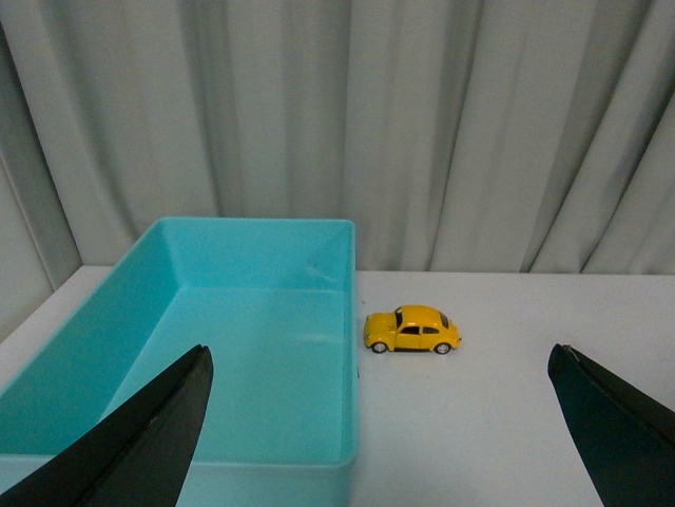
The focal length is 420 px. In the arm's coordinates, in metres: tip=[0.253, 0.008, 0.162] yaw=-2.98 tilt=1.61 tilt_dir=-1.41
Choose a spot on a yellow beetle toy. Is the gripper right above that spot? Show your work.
Yellow beetle toy: pixel (413, 331)
Going straight down, the gripper lands: below the picture
Error right in the picture ≈ 0.079 m
Error up in the picture ≈ 0.285 m
Picture right, in the arm's axes = (cos(yaw), sin(yaw)) = (cos(-2.98), sin(-2.98)) = (-0.987, -0.161)
Picture up, in the arm's axes = (-sin(yaw), cos(yaw)) = (0.161, -0.987)
Move = error right · picture right + error up · picture up = 0.079 · (-0.987, -0.161) + 0.285 · (0.161, -0.987) = (-0.032, -0.294) m
New position = tip + move = (0.253, 0.008) + (-0.032, -0.294) = (0.221, -0.286) m
Length of the move = √((-0.032)² + (-0.294)²) = 0.296 m
Lined up (within 0.02 m)? 0.296 ≥ 0.02, so no
